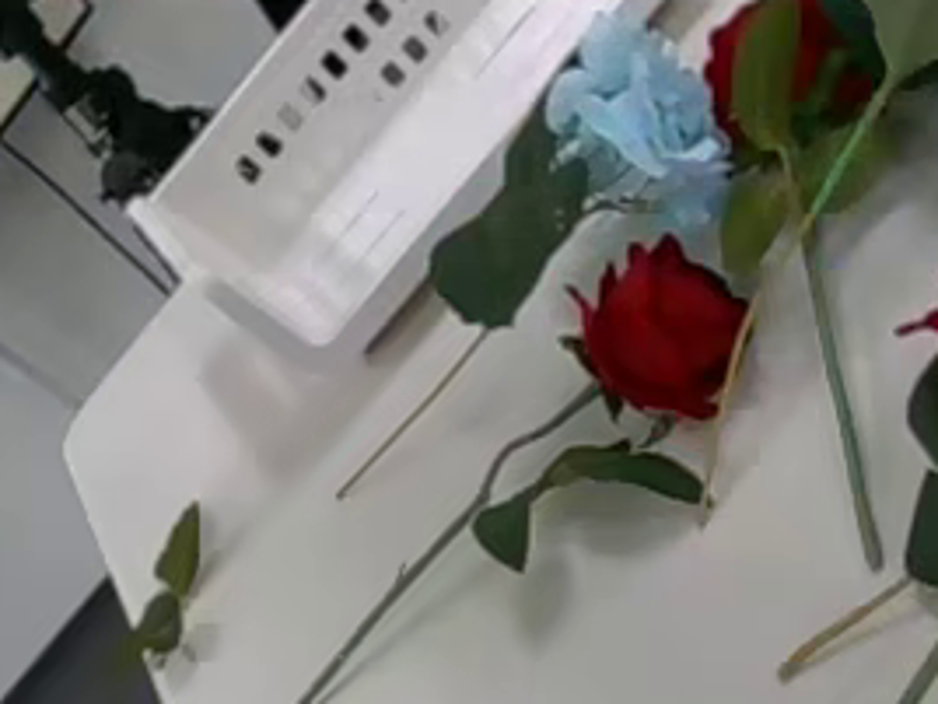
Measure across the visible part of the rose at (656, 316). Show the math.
Real span ≈ 6.9 cm
Opposite edges: (630, 402), (678, 245)
Apparent span = √((678 - 630)² + (402 - 245)²) = 164 px
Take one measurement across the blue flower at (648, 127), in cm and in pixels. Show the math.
Real span ≈ 6.3 cm
Opposite edges: (592, 179), (701, 80)
Apparent span = √((701 - 592)² + (179 - 80)²) = 147 px
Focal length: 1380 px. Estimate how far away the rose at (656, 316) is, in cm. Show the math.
Depth = focal length × real span / apparent span = 1380 × 6.9 / 164 = 58.1 cm
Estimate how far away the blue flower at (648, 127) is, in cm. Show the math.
Depth = focal length × real span / apparent span = 1380 × 6.3 / 147 = 59.1 cm
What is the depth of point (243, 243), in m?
1.051
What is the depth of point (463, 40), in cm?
103.3
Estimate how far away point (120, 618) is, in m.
2.793
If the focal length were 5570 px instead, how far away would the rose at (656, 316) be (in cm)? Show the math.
Depth = focal length × real span / apparent span = 5570 × 6.9 / 164 = 234.3 cm
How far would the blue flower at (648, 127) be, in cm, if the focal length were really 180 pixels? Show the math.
Depth = focal length × real span / apparent span = 180 × 6.3 / 147 = 7.7 cm
